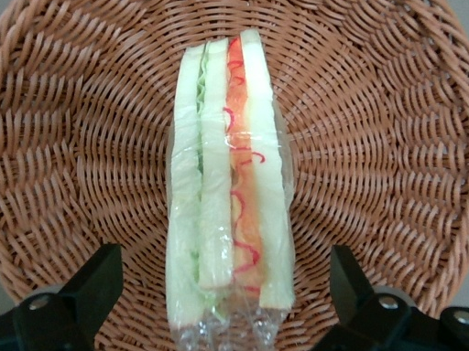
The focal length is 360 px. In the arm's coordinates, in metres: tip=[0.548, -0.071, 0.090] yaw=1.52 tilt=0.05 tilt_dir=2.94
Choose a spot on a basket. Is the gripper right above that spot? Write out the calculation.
Basket: at (390, 105)
Where the gripper would land: (228, 250)
Error right in the image ≈ 0.102 m
Error up in the image ≈ 0.064 m
Image right, in the arm's axes = (cos(yaw), sin(yaw)) = (cos(1.52), sin(1.52)) = (0.051, 0.999)
Image up, in the arm's axes = (-sin(yaw), cos(yaw)) = (-0.999, 0.051)
Move = error right * image right + error up * image up = 0.102 * (0.051, 0.999) + 0.064 * (-0.999, 0.051) = (-0.059, 0.105) m
New position = tip + move = (0.548, -0.071) + (-0.059, 0.105) = (0.489, 0.034) m
Length of the move = sqrt((-0.059)^2 + 0.105^2) = 0.120 m
Lined up (within 0.02 m)? 0.120 >= 0.02, so no
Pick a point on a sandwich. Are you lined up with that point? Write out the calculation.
Sandwich: at (228, 179)
Where the gripper would land: (228, 250)
Error right in the image ≈ 0.001 m
Error up in the image ≈ 0.037 m
Image right, in the arm's axes = (cos(yaw), sin(yaw)) = (cos(1.52), sin(1.52)) = (0.051, 0.999)
Image up, in the arm's axes = (-sin(yaw), cos(yaw)) = (-0.999, 0.051)
Move = error right * image right + error up * image up = 0.001 * (0.051, 0.999) + 0.037 * (-0.999, 0.051) = (-0.037, 0.003) m
New position = tip + move = (0.548, -0.071) + (-0.037, 0.003) = (0.511, -0.068) m
Length of the move = sqrt((-0.037)^2 + 0.003^2) = 0.037 m
Lined up (within 0.02 m)? 0.037 >= 0.02, so no
